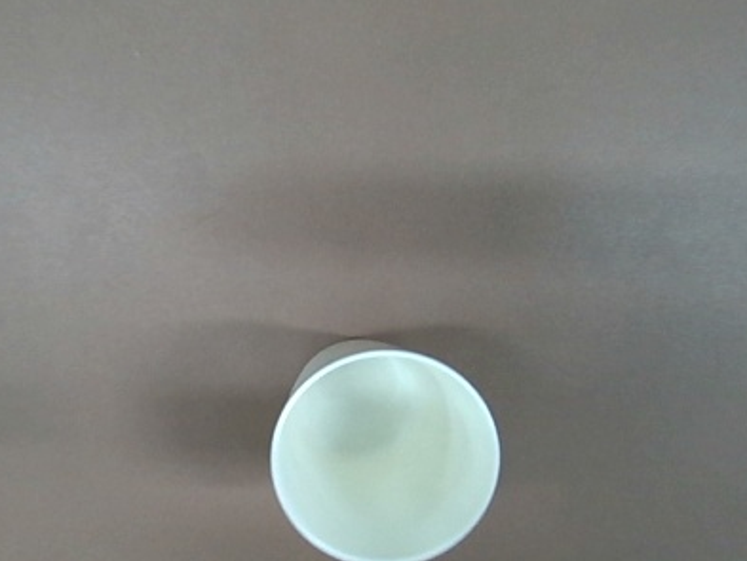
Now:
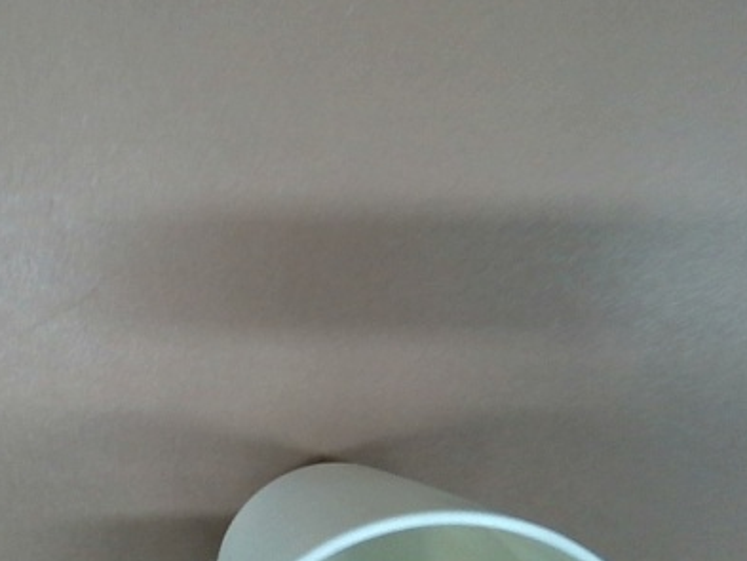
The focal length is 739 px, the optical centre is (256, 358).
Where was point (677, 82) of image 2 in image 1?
[575, 89]
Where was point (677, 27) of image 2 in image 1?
[577, 55]
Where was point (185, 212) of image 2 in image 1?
[277, 162]
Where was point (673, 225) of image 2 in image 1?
[569, 176]
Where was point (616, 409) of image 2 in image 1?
[530, 288]
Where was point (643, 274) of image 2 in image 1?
[549, 206]
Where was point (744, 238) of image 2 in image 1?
[612, 186]
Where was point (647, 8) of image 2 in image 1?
[558, 43]
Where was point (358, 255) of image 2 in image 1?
[378, 190]
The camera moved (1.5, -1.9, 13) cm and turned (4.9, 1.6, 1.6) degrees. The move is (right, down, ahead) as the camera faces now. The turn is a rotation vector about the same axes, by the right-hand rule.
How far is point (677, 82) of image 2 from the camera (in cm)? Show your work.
Match in image 1: (575, 89)
Lens distortion: small
Corrected for the turn = (575, 89) rotated by (-4.9, -1.6, -1.6) degrees = (536, 153)
Shift in x = 536 − 677 = -141 px
Pixels from centre = 536 − 256 = 280 px
Depth = (focal length × move right − pixels from centre × move ahead) / shift = (739 × 1.5 − 280 × 13) / (-141) = (1108.5 − 3640) / (-141) = -2531.5 / (-141) = 18.0 cm
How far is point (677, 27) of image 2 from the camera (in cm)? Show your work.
Match in image 1: (577, 55)
Lens distortion: small
Corrected for the turn = (577, 55) rotated by (-4.9, -1.6, -1.6) degrees = (536, 121)
Shift in x = 536 − 677 = -141 px
Pixels from centre = 536 − 256 = 280 px
Depth = (focal length × move right − pixels from centre × move ahead) / shift = (739 × 1.5 − 280 × 13) / (-141) = (1108.5 − 3640) / (-141) = -2531.5 / (-141) = 18.0 cm
